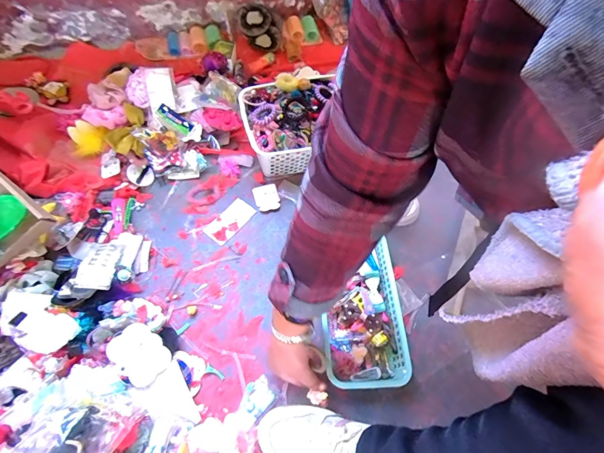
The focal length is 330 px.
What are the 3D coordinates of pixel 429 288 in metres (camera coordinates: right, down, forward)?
(0.237, 0.116, 0.622)

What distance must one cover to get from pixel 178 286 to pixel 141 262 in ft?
0.269

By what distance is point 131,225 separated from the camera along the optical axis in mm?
635

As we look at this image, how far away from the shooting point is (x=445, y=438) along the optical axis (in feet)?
0.891

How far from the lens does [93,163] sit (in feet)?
2.319

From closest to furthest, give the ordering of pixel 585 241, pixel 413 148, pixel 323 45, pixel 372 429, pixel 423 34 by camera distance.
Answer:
pixel 585 241 → pixel 423 34 → pixel 413 148 → pixel 372 429 → pixel 323 45

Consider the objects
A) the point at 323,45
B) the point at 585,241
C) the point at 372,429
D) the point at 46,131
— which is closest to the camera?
the point at 585,241

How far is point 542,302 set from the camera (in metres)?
0.163

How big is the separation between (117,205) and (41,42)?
0.590 metres

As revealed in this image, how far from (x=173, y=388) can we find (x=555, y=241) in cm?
52.0

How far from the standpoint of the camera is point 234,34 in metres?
0.964

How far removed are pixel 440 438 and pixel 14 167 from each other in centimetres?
81.4

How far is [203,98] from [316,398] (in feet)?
2.149

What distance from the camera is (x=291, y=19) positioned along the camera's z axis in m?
1.000

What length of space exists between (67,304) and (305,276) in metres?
0.400

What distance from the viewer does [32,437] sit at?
411mm

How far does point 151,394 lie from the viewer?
1.568ft

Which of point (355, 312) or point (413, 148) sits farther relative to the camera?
point (355, 312)

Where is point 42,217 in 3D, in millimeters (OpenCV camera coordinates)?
(-408, -15, 524)

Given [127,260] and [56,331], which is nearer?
[56,331]

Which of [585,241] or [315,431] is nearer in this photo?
[585,241]

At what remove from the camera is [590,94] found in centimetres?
9.8

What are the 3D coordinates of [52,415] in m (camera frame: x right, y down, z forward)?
(-0.315, 0.239, 0.422)
